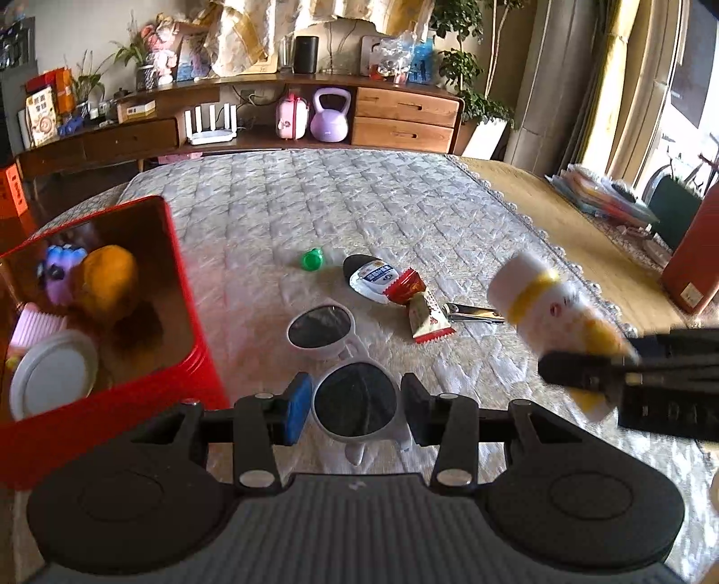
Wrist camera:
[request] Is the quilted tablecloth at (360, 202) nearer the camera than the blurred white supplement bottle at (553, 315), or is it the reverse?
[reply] blurred white supplement bottle
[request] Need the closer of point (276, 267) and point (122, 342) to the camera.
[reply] point (122, 342)
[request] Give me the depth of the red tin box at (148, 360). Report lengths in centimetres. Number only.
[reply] 19.2
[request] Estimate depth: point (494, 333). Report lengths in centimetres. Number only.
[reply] 24.7
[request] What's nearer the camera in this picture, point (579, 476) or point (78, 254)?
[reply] point (579, 476)
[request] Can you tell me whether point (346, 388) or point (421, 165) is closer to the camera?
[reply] point (346, 388)
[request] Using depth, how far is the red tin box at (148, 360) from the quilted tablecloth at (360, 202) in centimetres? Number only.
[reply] 27.7
